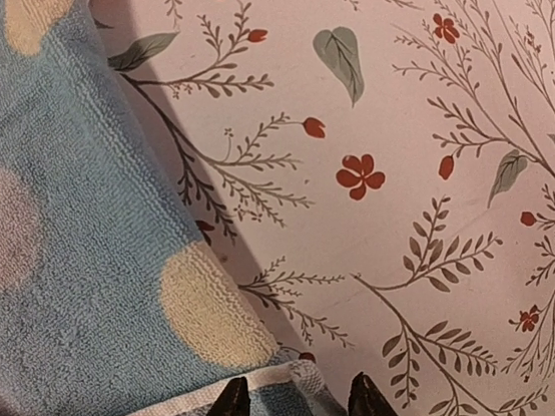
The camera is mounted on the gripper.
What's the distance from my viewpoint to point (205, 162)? It's 4.5 inches away.
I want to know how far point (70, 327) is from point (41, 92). Somewhere around 3.3 inches.
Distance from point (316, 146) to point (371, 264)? Best guess: 1.8 inches.
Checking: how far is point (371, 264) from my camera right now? 4.6 inches or so.
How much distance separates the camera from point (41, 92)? Its depth is about 3.9 inches.
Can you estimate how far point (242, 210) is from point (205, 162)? About 0.8 inches, straight-line.
